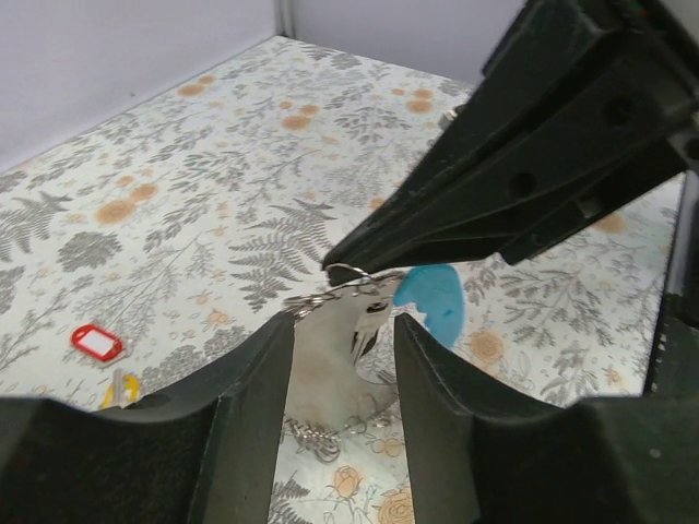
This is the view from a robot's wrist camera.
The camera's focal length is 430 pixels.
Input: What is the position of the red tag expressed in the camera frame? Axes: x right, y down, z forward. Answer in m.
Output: (-0.216, 0.059, 0.348)
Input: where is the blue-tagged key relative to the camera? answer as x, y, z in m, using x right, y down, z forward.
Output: (0.041, 0.011, 0.215)
